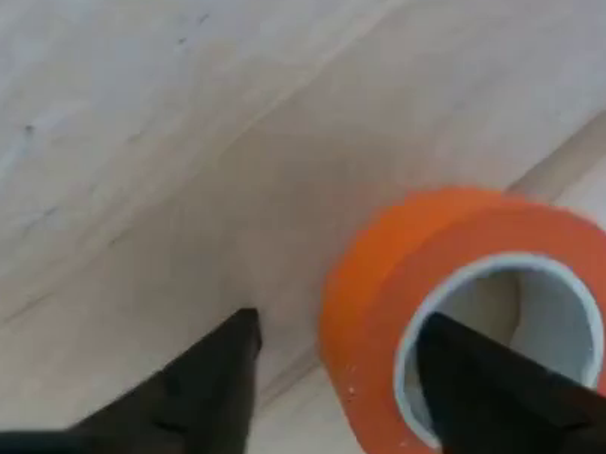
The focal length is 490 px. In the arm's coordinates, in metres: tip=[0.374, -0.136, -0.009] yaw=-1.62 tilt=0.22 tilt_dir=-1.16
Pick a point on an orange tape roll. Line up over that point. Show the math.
Orange tape roll: pixel (481, 251)
Going straight down, the gripper lands at: (333, 326)
Error right in the image: about 0.017 m
Error up in the image: about 0.024 m
Image right, in the arm's axes = (cos(yaw), sin(yaw)) = (cos(-1.62), sin(-1.62)) = (-0.049, -0.999)
Image up, in the arm's axes = (-sin(yaw), cos(yaw)) = (0.999, -0.049)
Move = error right * image right + error up * image up = 0.017 * (-0.049, -0.999) + 0.024 * (0.999, -0.049) = (0.023, -0.018) m
Target = tip + move = (0.374, -0.136) + (0.023, -0.018) = (0.397, -0.154) m
Length of the move = sqrt(0.023^2 + (-0.018)^2) = 0.029 m
Lined up before the move (within 0.02 m)? 0.029 >= 0.02, so no
